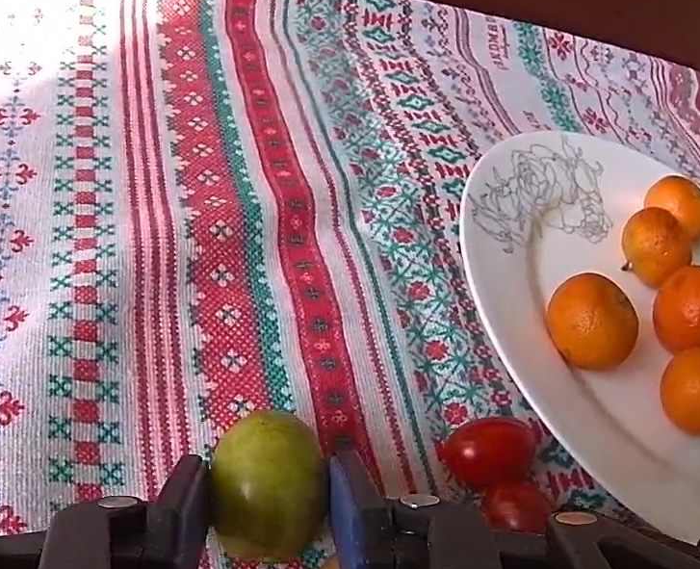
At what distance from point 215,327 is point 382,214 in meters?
0.08

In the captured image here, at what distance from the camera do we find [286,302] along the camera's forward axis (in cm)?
21.3

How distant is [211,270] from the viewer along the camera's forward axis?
0.21 m

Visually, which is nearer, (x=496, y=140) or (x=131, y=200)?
(x=131, y=200)

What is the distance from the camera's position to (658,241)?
259 millimetres

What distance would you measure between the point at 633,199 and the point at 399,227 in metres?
0.13

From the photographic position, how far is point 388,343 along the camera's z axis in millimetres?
216

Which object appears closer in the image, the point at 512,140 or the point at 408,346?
the point at 408,346

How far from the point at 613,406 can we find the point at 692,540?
2.12 inches

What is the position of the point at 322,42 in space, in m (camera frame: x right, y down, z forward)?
(-0.011, -0.109, 0.313)

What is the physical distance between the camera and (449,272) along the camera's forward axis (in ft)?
0.80

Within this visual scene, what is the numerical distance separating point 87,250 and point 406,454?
0.11m

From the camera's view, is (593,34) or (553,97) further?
(593,34)

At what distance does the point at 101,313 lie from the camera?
0.604ft

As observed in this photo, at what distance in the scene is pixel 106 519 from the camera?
92 millimetres

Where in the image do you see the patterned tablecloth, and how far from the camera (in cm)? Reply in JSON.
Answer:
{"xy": [3, 229], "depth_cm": 19.6}

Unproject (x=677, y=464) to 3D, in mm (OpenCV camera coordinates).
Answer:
(109, 58, 215)

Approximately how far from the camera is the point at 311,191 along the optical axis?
244 mm
